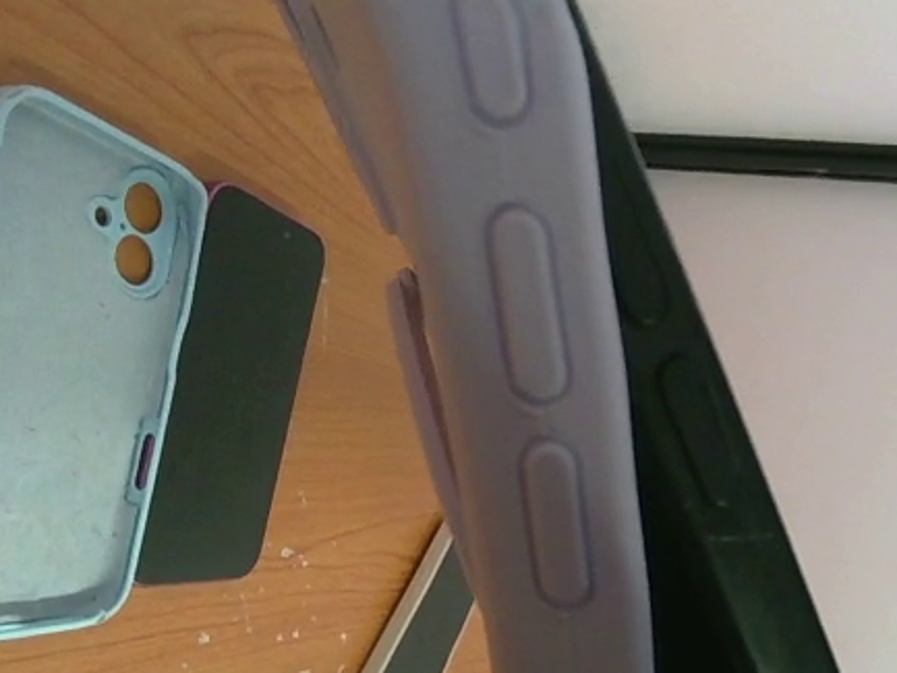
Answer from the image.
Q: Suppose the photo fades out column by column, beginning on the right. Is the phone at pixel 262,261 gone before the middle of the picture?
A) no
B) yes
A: A
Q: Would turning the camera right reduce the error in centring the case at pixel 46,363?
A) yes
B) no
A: B
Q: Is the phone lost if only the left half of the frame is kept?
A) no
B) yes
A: A
